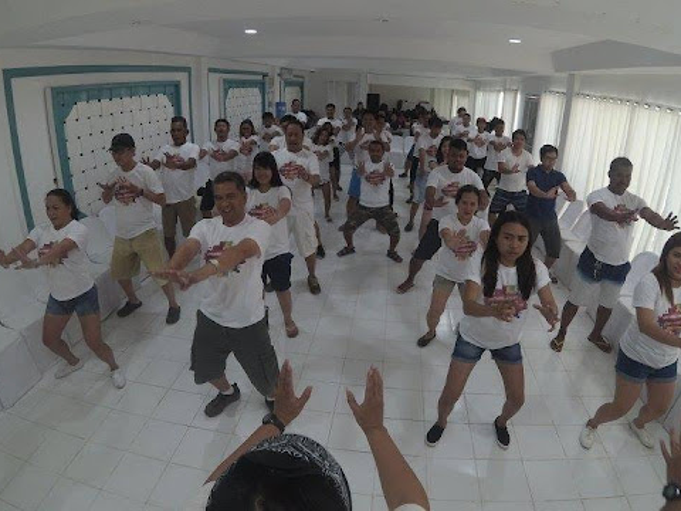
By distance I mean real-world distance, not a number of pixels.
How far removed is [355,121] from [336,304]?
7.11 meters

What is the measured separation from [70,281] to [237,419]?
1.55 meters

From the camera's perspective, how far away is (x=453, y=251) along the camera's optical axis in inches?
146

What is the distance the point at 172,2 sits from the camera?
2.72 m

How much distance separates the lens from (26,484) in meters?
2.90

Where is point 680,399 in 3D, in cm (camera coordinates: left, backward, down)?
(-246, -331, 104)

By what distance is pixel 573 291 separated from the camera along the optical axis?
4.24 m

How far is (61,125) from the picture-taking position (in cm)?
483

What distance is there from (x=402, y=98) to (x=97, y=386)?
20428mm

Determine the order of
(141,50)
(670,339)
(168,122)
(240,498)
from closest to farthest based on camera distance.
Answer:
(240,498) < (670,339) < (141,50) < (168,122)

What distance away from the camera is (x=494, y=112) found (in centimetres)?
1429

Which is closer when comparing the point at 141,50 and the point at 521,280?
the point at 521,280

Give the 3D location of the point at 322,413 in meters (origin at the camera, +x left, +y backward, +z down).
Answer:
(0.13, -3.45, 1.16)

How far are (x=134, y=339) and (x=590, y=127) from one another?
6.47m

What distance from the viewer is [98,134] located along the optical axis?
216 inches

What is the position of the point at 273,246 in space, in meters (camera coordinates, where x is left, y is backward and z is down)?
(0.58, -4.12, -0.08)

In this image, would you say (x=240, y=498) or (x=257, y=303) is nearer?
(x=240, y=498)

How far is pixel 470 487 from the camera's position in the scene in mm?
2865

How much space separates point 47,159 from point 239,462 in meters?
4.71

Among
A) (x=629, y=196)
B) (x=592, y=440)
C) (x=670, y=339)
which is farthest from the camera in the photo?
(x=629, y=196)

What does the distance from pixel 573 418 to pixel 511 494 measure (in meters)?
0.98

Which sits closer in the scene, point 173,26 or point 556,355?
point 556,355

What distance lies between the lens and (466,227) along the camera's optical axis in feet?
12.1
